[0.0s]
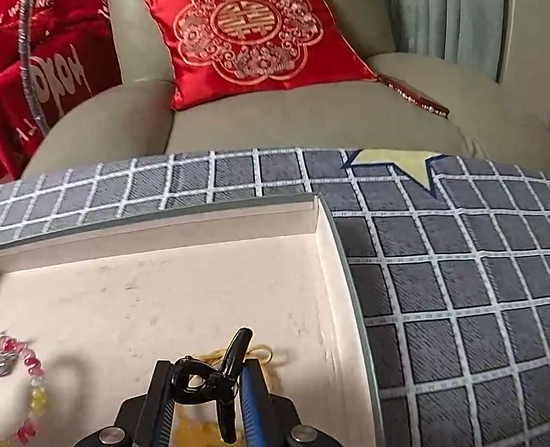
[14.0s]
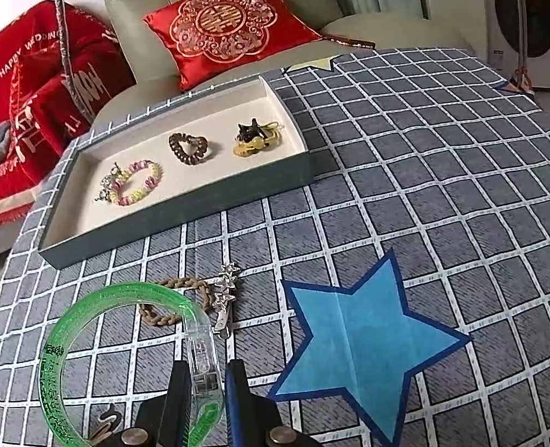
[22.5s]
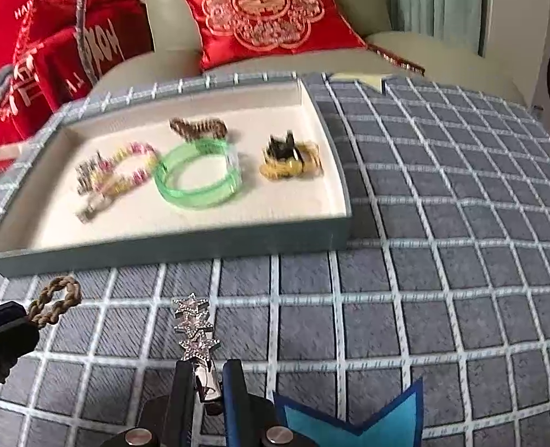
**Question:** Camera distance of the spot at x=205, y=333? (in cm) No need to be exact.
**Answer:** 13 cm

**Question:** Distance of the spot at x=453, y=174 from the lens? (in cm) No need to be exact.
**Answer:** 29 cm

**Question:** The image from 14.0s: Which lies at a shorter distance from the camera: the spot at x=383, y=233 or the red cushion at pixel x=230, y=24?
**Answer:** the spot at x=383, y=233

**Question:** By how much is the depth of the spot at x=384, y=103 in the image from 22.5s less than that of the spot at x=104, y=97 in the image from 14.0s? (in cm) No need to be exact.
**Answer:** 76 cm

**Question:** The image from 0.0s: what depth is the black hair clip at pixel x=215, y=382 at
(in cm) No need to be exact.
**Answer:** 11 cm

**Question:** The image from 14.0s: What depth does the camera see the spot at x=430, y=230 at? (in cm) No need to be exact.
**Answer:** 25 cm

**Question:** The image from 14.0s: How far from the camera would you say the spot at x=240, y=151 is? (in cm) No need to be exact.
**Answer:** 36 cm

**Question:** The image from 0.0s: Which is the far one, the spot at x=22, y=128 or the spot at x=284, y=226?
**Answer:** the spot at x=22, y=128

